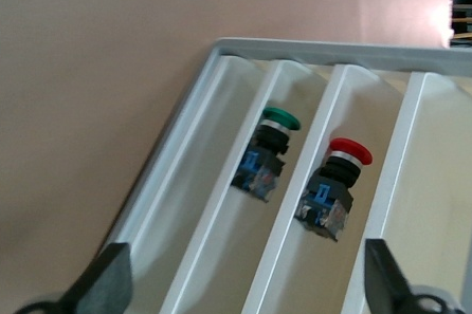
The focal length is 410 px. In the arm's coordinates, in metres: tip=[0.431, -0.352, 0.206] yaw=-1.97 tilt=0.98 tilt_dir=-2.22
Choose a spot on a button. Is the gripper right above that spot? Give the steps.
Button: pixel (333, 186)
Where the gripper would land: (6, 142)
Gap right in the picture ≈ 0.150 m
Gap up in the picture ≈ -0.053 m
Picture right, in the arm's axes = (cos(yaw), sin(yaw)) = (cos(-1.97), sin(-1.97)) = (-0.389, -0.921)
Picture up, in the arm's axes = (-sin(yaw), cos(yaw)) = (0.921, -0.389)
Move = gap right * picture right + gap up * picture up = 0.150 * (-0.389, -0.921) + (-0.053) * (0.921, -0.389) = (-0.107, -0.118) m
Goal = tip + move = (0.431, -0.352) + (-0.107, -0.118) = (0.324, -0.470) m
Length of the move = sqrt((-0.107)^2 + (-0.118)^2) = 0.159 m
Lined up (within 0.02 m)? 0.159 >= 0.02, so no
